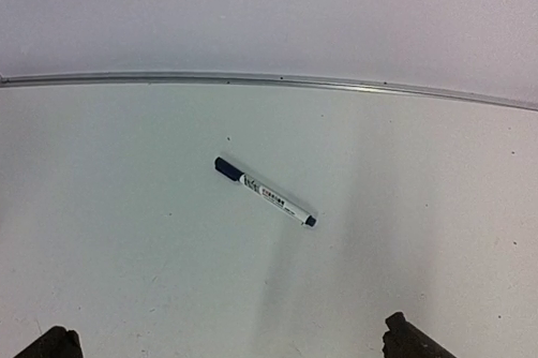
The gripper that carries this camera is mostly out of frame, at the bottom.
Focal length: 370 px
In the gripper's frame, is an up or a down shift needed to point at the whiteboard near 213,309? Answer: down
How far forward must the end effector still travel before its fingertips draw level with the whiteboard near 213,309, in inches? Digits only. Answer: 7.4
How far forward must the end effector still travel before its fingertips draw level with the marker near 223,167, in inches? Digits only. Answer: 12.9
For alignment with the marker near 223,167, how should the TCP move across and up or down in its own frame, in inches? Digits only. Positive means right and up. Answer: [-0.3, -4.3]
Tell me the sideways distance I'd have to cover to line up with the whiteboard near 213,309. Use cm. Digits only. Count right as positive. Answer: -1.7
